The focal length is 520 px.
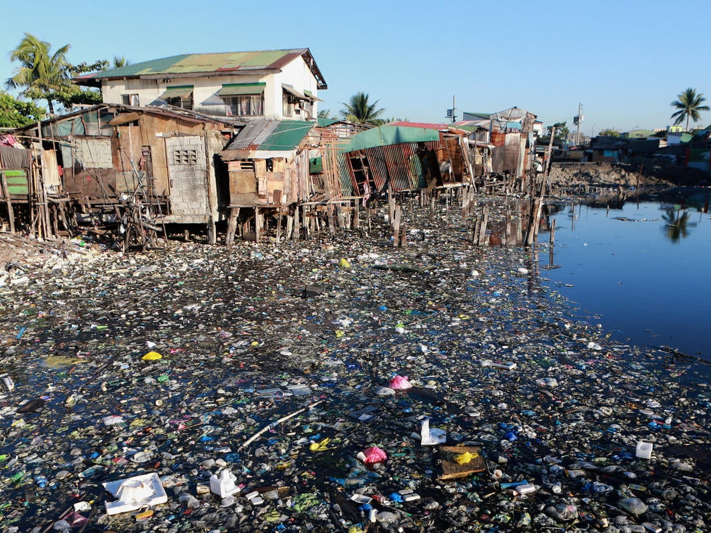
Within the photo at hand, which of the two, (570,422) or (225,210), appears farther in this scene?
(225,210)

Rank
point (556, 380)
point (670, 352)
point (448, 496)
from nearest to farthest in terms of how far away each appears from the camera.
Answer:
1. point (448, 496)
2. point (556, 380)
3. point (670, 352)

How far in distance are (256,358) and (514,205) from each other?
2246 centimetres

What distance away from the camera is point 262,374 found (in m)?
6.21

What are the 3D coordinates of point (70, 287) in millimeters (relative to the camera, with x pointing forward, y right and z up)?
(9881, -5493, -404)

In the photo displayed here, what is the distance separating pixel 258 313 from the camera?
8570 mm

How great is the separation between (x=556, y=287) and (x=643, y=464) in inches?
262

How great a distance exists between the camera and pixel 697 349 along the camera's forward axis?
7713 millimetres

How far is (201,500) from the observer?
391 cm

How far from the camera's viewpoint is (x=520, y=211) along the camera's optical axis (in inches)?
954

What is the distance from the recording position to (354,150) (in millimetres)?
22710

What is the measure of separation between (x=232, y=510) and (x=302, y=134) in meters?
13.1

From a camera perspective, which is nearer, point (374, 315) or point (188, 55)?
point (374, 315)

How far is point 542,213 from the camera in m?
26.5

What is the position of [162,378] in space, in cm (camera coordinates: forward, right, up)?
(603, -225, -130)

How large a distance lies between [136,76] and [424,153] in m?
12.5

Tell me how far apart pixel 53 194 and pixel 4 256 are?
3.39m

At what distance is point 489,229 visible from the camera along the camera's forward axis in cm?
1871

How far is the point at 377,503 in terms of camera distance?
389 centimetres

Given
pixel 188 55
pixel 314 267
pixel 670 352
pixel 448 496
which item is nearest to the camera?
pixel 448 496

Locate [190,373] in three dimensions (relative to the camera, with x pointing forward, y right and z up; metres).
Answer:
(6.18, -1.98, -1.28)

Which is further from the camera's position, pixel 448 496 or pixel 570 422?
pixel 570 422

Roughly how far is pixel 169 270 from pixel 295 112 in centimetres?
1381
